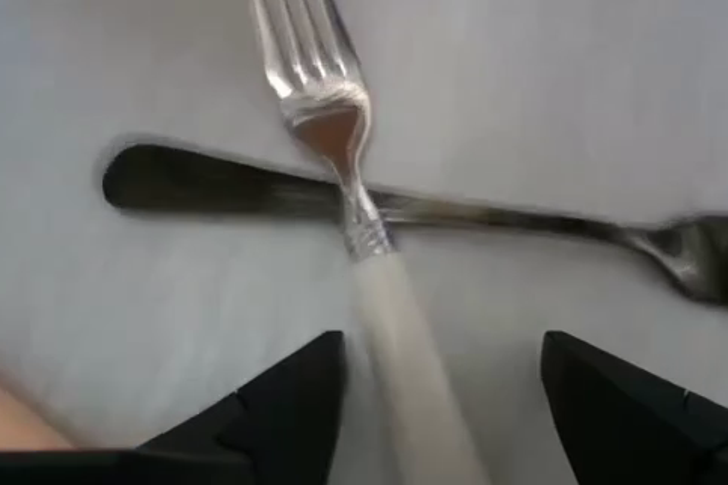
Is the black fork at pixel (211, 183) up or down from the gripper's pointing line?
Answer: Up.
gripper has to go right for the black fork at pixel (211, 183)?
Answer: No.
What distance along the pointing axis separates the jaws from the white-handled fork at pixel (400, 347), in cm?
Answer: Roughly 0.7 centimeters.
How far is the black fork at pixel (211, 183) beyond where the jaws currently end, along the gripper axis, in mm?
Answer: Roughly 30 millimeters.
